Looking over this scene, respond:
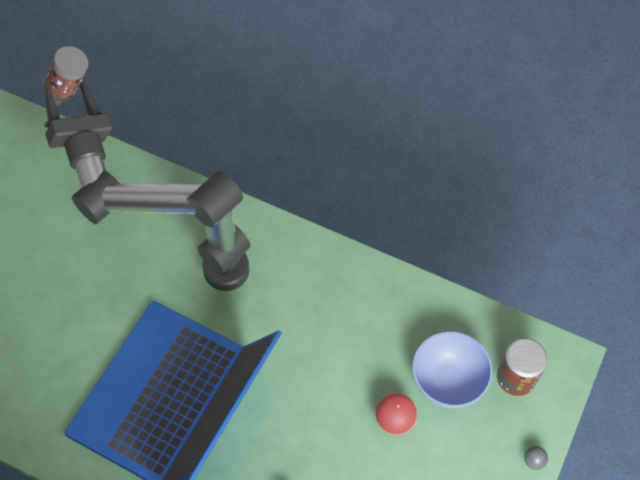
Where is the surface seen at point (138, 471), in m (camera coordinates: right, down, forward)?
(-0.319, 0.407, 2.036)

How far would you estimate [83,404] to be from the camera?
6.853 feet

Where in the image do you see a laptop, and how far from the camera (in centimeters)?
[167,395], 210.1 centimeters

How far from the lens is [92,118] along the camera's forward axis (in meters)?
2.099

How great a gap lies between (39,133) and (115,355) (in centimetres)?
52.4

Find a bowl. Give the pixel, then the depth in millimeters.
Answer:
(452, 369), 2148 millimeters

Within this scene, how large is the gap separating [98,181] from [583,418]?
1.419 m

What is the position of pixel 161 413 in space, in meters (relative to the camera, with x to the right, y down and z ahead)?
(-0.285, 0.312, 2.084)

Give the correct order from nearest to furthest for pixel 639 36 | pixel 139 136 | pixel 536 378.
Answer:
pixel 536 378 < pixel 139 136 < pixel 639 36

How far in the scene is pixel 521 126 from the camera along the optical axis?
3231mm

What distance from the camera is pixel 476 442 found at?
2089 millimetres

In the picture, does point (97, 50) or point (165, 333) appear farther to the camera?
point (97, 50)

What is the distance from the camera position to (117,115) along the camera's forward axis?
3.211m

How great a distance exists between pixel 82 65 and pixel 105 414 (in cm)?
63.0

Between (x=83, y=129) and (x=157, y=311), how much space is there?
1.202ft

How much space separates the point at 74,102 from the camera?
3.227m

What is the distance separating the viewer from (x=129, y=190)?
2026mm

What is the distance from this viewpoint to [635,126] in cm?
324.2

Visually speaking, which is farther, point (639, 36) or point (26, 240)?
point (639, 36)
